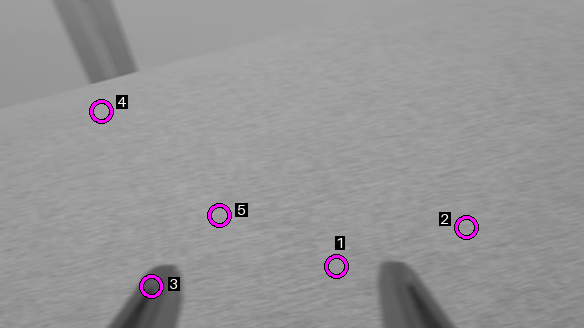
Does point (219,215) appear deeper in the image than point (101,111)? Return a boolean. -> false
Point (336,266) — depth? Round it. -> 21cm
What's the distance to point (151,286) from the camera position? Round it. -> 10cm
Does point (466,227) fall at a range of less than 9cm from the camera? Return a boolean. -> false
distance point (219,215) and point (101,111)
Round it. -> 17cm
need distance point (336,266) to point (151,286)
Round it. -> 12cm
